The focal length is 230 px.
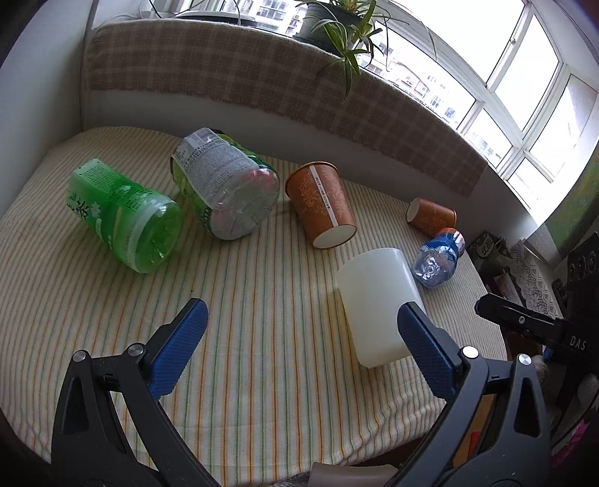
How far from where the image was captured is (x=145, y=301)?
5.91 inches

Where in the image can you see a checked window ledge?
(261, 86)

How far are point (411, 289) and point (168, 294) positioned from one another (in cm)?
20.2

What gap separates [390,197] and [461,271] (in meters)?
0.215

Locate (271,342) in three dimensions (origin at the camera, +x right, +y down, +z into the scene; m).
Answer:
(-0.023, 0.086, 0.174)

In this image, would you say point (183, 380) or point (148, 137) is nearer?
point (183, 380)

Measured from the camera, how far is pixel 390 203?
421 mm

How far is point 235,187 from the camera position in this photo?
0.562 ft

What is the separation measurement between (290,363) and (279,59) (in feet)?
1.269

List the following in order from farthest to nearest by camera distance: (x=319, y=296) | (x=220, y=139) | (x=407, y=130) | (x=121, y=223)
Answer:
1. (x=407, y=130)
2. (x=319, y=296)
3. (x=220, y=139)
4. (x=121, y=223)

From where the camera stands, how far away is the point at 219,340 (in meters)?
0.158

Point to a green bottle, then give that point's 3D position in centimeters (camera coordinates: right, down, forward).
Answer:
[124, 215], at (-12.3, -1.5, 12.7)

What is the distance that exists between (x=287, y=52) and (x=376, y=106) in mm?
176

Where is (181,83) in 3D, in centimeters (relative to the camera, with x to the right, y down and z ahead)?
(-19.1, -24.8, 27.4)

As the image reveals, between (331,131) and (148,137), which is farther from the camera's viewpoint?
(331,131)

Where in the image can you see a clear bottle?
(224,185)

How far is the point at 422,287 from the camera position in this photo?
297 millimetres

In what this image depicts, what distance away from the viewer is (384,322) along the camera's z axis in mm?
164

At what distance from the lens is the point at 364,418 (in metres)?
0.151

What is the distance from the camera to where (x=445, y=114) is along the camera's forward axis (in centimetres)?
106.6
